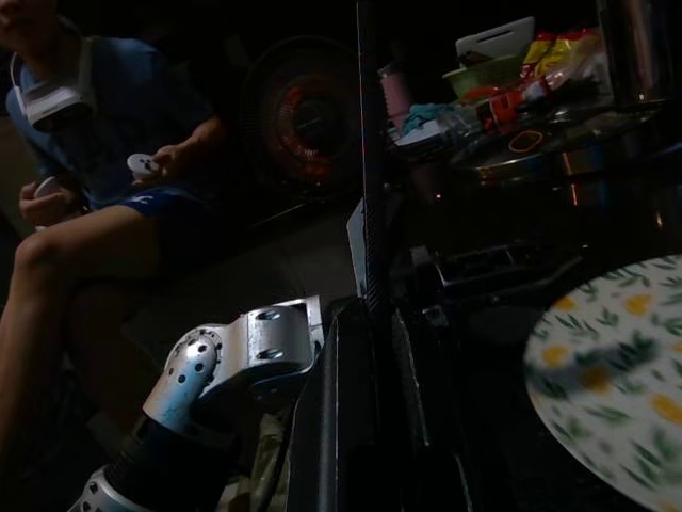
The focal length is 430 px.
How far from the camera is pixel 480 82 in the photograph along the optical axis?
1028mm

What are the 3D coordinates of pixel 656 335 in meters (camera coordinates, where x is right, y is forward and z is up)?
(0.175, 0.237, -0.050)

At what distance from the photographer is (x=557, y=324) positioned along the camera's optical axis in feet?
0.92

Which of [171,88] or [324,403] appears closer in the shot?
[324,403]

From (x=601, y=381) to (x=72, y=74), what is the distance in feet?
4.13

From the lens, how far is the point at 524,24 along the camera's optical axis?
957 millimetres

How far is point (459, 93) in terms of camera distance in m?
1.09

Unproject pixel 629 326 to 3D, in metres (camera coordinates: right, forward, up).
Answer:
(0.169, 0.252, -0.048)

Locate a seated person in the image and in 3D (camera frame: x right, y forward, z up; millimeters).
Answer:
(95, 161), at (-659, 1155, 222)

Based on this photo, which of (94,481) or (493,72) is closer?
(94,481)

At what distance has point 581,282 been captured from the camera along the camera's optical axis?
0.32 metres

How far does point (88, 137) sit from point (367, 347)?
1278 mm

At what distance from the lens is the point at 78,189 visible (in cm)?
124.3

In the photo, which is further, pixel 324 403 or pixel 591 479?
pixel 591 479

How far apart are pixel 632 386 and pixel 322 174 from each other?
0.81 m

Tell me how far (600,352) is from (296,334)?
0.572 ft

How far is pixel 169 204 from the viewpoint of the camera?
3.392 feet

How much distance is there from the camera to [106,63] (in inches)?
42.47
